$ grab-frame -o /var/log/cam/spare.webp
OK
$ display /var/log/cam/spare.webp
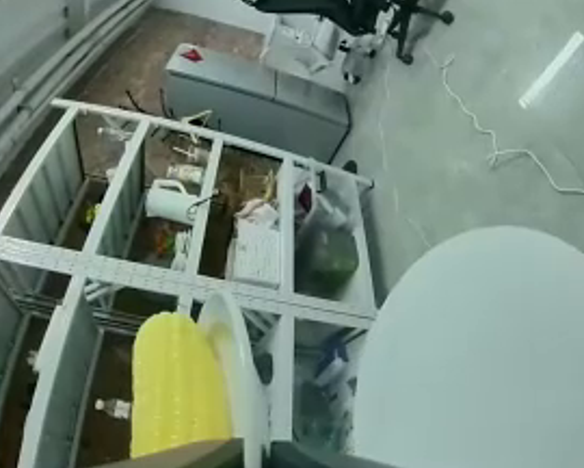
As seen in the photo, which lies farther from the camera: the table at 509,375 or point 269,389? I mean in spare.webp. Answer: Point 269,389, by depth.
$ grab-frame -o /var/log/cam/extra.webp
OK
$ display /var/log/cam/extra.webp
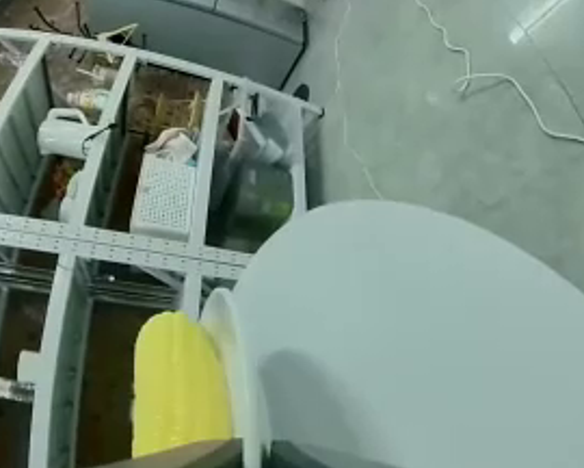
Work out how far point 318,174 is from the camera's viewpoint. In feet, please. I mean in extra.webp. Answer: I'd estimate 5.3 feet.
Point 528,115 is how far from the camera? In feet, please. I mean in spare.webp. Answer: The camera is 3.5 feet from point 528,115.
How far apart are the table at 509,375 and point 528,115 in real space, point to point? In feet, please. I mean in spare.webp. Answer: Best guess: 3.7 feet.
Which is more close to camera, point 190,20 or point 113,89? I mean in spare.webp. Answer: Point 113,89 sits closer.
